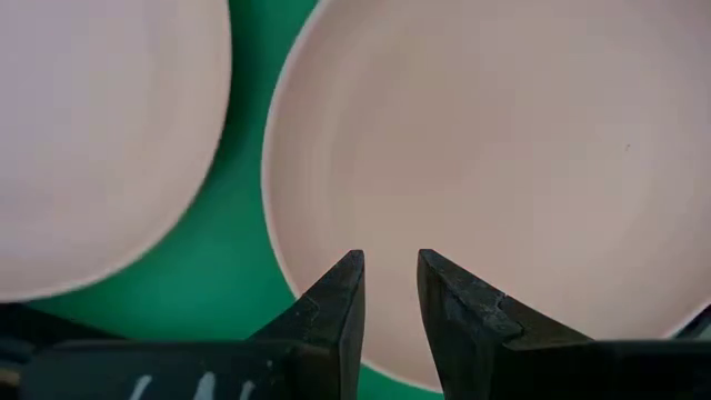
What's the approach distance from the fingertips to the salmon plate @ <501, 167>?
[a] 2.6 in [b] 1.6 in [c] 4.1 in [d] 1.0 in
a
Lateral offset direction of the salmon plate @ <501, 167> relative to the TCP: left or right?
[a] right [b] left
a
